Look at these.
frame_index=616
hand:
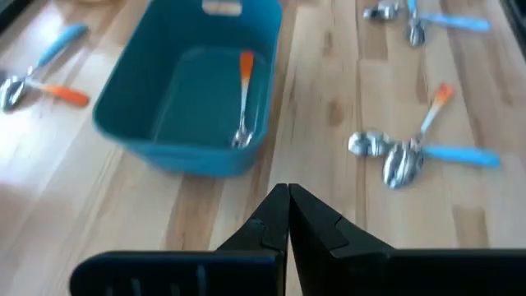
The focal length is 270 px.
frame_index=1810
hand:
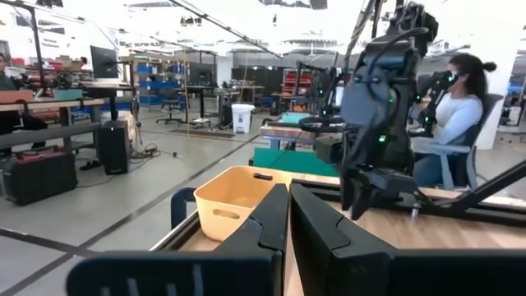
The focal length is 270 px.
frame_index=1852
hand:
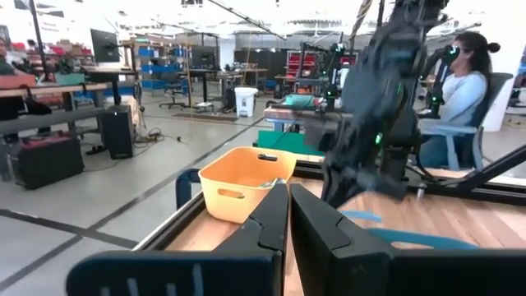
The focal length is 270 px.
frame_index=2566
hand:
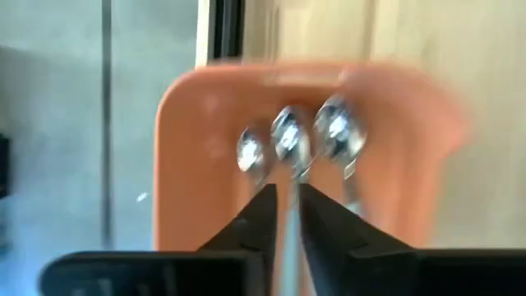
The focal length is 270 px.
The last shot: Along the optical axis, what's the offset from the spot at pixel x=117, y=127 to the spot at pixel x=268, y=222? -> about -142.1cm
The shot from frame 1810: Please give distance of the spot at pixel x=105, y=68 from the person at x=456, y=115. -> about 409.0cm
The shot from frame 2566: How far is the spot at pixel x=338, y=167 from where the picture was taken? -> about 17.5cm
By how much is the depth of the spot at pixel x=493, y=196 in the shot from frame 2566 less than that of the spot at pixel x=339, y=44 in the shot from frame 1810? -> 514.6cm
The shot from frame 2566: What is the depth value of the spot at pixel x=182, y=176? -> about 15.8cm
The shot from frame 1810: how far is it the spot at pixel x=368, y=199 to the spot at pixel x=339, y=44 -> about 551.2cm
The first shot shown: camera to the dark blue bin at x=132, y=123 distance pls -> about 26.4cm
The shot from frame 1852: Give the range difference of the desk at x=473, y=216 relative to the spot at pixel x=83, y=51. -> about -341.5cm
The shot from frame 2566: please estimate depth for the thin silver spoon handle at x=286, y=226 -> about 19.1cm
